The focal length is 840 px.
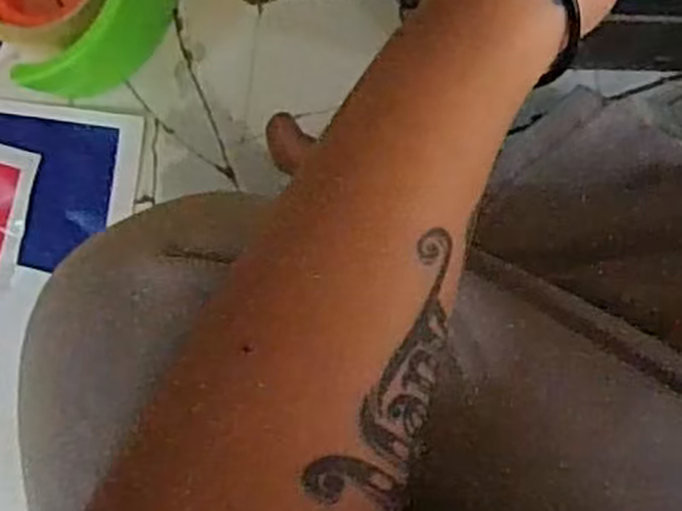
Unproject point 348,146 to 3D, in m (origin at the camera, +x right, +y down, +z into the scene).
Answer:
(0.003, -0.033, 0.251)

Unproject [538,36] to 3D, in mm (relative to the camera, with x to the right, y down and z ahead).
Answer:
(61, -68, 249)

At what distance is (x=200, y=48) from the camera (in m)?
0.492

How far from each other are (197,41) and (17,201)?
5.51 inches

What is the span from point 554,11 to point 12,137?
0.368 metres

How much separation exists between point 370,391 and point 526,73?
0.351 ft

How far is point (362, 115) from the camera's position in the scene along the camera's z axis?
251mm

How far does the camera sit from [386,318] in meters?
0.246

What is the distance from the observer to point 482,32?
24.3 centimetres

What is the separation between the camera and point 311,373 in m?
0.248

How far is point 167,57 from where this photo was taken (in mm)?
495

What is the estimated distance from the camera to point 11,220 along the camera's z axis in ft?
1.665

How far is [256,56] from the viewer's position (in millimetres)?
486

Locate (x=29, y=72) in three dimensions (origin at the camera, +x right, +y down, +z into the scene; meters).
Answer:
(-0.161, -0.097, 0.451)

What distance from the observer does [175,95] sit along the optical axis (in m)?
0.496

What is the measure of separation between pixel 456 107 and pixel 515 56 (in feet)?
0.084
